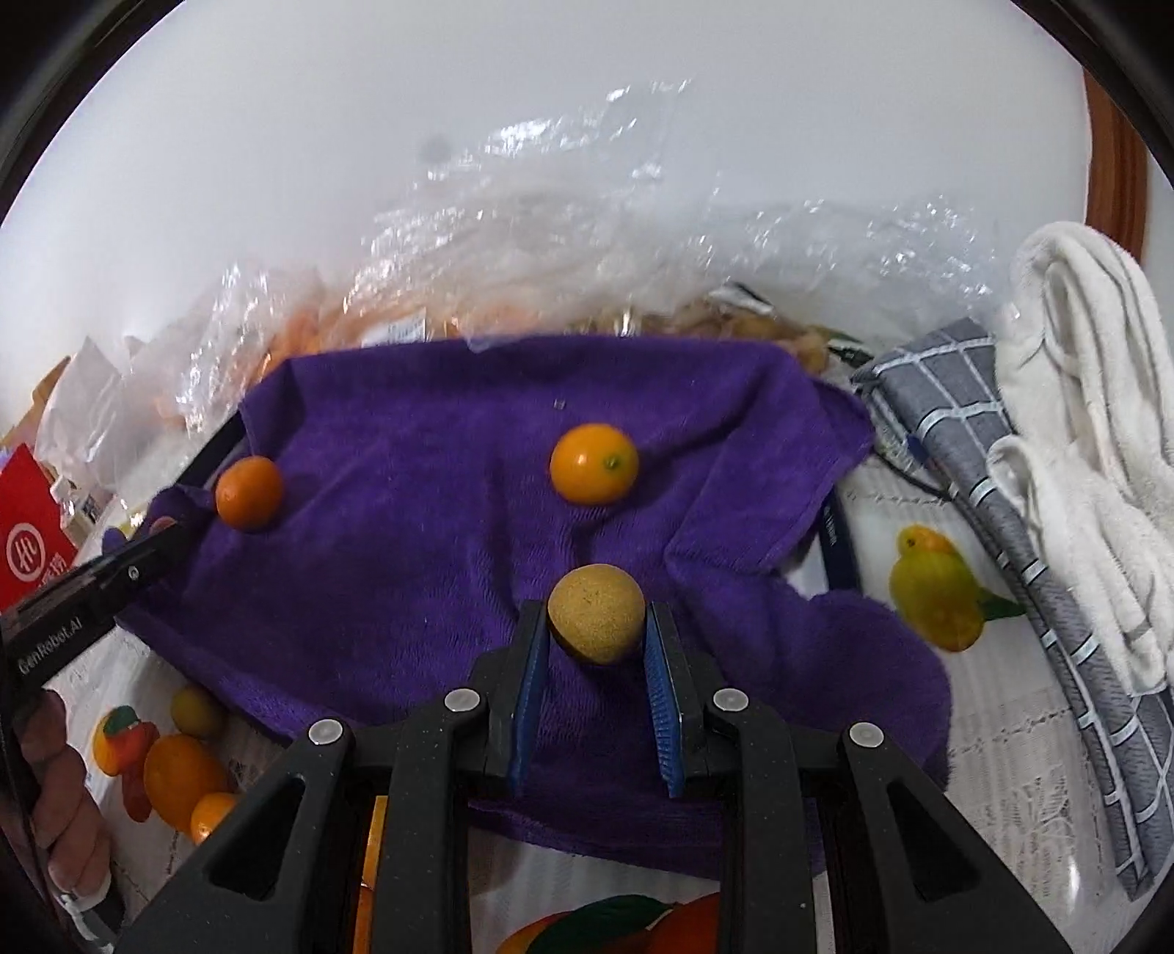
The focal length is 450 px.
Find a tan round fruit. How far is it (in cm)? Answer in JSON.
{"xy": [596, 613], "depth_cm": 11.0}
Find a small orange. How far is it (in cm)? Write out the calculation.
Location: (593, 463)
Endpoints: (549, 465), (639, 465)
Size in the image = 639 - 549 = 90 px
Real size ≈ 3.4 cm
Distance = focal length × real size / size in the image = 450 × 3.4 / 90 = 17.0 cm
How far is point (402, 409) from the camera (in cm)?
24.5
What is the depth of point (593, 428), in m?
0.169
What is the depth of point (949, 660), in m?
0.122
